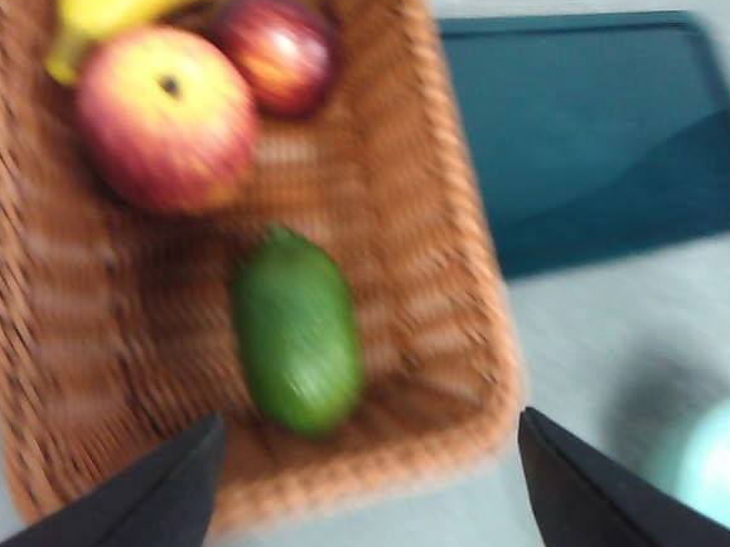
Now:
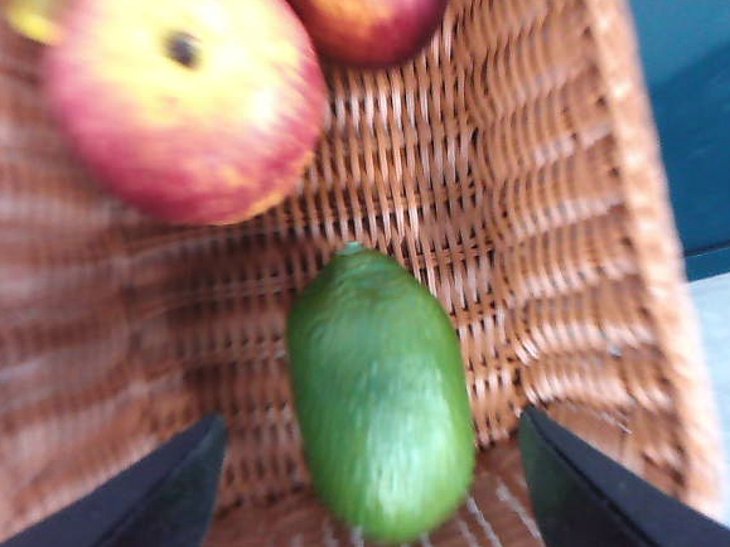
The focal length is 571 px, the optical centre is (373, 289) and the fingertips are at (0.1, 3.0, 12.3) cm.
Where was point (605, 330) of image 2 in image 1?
[447, 296]
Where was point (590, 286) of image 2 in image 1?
[436, 265]
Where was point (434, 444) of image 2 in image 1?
[334, 353]
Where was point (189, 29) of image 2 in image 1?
[175, 74]
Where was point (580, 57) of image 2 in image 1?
[421, 115]
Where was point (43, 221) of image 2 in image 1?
[57, 205]
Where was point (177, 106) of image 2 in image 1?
[164, 118]
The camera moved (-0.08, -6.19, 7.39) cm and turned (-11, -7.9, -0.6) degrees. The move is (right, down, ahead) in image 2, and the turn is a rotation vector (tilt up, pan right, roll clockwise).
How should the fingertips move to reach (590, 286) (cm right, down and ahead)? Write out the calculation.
Same point in image 1: (436, 265)
Lens distortion: small
With the camera's turn undone = (436, 265) rotated by (11, 7.9, 0.6) degrees = (521, 152)
Parallax in y = 152 - 286 = -134 px
Pixels from centre = 152 - 289 = -137 px
Depth = (focal length × move down - pixels from centre × move ahead) / parallax = (571 × (-6.19) - (-137) × 7.39) / (-134) = (-3534.49 - (-1012.43)) / (-134) = -2522.06 / (-134) = 18.8 cm
Right of the camera = (x - centre x) × depth / focal length = (590 - 373) × 18.8 / 571 = 7.1 cm
Down from the camera = (y - centre y) × depth / focal length = (286 - 289) × 18.8 / 571 = -0.1 cm
Offset = (right, down, depth) - fingertips = (7.1, -0.1, 18.8) - (0.1, 3.0, 12.3) = (7.0, -3.1, 6.5) cm
Between the fingers? no
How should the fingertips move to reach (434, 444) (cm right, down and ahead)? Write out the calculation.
Same point in image 1: (334, 353)
Lens distortion: small
With the camera's turn undone = (334, 353) rotated by (11, 7.9, 0.6) degrees = (413, 243)
Parallax in y = 243 - 444 = -201 px
Pixels from centre = 243 - 289 = -46 px
Depth = (focal length × move down - pixels from centre × move ahead) / parallax = (571 × (-6.19) - (-46) × 7.39) / (-201) = (-3534.49 - (-339.94)) / (-201) = -3194.55 / (-201) = 15.9 cm
Right of the camera = (x - centre x) × depth / focal length = (434 - 373) × 15.9 / 571 = 1.7 cm
Down from the camera = (y - centre y) × depth / focal length = (444 - 289) × 15.9 / 571 = 4.3 cm
Offset = (right, down, depth) - fingertips = (1.7, 4.3, 15.9) - (0.1, 3.0, 12.3) = (1.6, 1.3, 3.6) cm
Between the fingers? no
